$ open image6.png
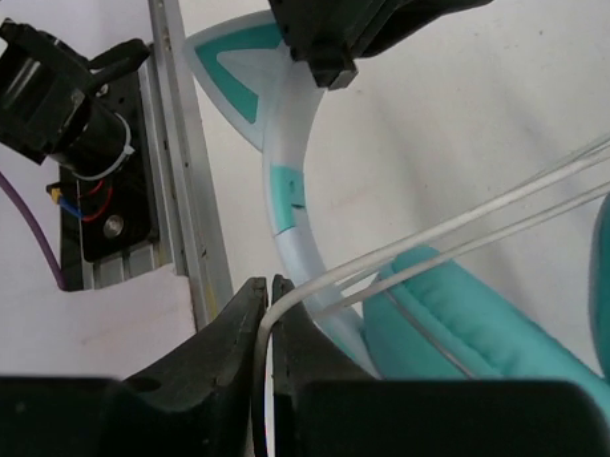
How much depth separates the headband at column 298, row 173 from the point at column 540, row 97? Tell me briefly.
Close to 16.8 centimeters.
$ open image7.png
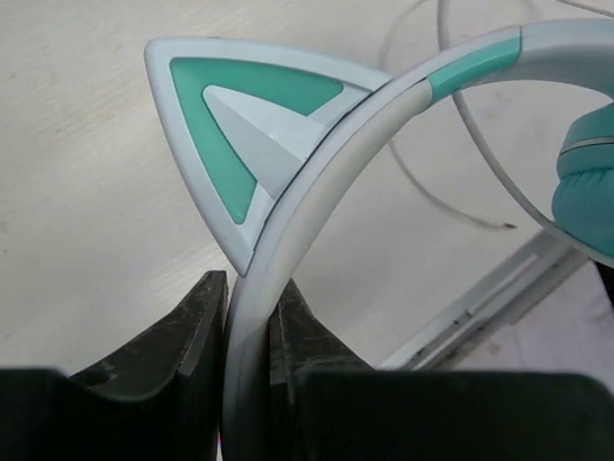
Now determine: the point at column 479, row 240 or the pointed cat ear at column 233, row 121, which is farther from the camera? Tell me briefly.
Farther: the point at column 479, row 240
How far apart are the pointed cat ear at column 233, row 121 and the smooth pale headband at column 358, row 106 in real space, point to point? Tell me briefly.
Around 2.7 centimeters, point to point.
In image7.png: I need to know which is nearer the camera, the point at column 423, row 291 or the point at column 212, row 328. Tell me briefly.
The point at column 212, row 328, by the look of it.
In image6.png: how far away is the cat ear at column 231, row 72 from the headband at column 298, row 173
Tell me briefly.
I'd say 4.1 centimeters.
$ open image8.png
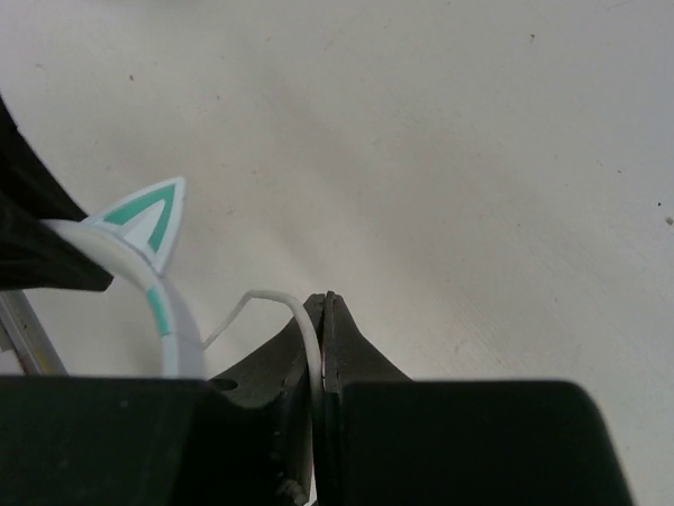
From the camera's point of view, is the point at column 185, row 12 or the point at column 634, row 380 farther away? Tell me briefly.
Farther: the point at column 185, row 12
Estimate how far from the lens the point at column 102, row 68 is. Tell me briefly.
The camera is 47.9 centimeters from the point at column 102, row 68.
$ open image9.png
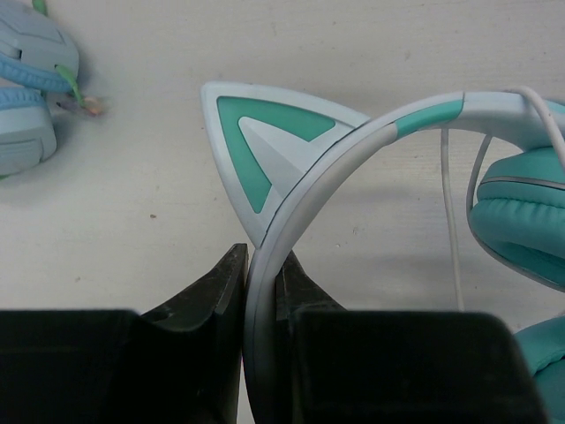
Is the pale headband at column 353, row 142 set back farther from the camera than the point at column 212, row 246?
no
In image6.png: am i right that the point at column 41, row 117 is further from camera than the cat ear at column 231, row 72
yes
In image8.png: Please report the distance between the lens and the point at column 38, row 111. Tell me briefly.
That's 47.7 centimeters.
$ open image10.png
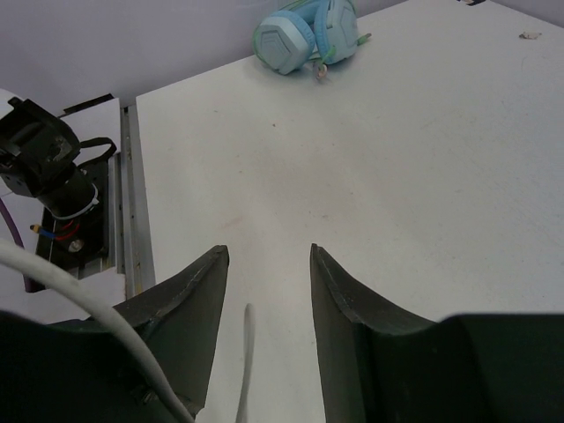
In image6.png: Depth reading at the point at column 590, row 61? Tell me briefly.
It's 34.6 centimeters away.
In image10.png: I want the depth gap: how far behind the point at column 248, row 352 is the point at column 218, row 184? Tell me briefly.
The point at column 218, row 184 sits 15.2 centimeters further back.
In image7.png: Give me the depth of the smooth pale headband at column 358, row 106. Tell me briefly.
That's 11.1 centimeters.
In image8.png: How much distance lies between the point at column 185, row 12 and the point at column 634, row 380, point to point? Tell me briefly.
My estimate is 55.4 centimeters.
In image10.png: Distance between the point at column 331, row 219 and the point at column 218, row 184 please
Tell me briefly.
Straight line: 16.6 centimeters.
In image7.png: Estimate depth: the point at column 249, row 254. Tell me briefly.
That's 10.9 centimeters.
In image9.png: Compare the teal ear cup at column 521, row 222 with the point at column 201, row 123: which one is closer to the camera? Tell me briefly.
The nearer one is the teal ear cup at column 521, row 222.
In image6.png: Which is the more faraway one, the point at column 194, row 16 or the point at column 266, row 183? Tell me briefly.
The point at column 194, row 16 is the farther one.
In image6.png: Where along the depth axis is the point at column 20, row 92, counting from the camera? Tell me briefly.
About 33.6 centimeters from the camera.
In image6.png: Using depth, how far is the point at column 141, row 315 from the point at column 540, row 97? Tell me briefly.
32.6 centimeters or so.
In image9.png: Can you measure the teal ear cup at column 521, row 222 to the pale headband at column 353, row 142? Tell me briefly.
I'd say 6.8 centimeters.
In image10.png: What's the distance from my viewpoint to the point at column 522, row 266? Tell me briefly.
It's about 31.4 centimeters away.
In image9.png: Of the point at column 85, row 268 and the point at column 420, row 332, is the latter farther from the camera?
no
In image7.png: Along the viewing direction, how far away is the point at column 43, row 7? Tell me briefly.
The camera is 25.6 centimeters from the point at column 43, row 7.
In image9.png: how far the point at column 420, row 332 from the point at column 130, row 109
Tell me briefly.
It's about 38.1 centimeters.
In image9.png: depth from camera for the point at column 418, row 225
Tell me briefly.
Maybe 28.6 centimeters.
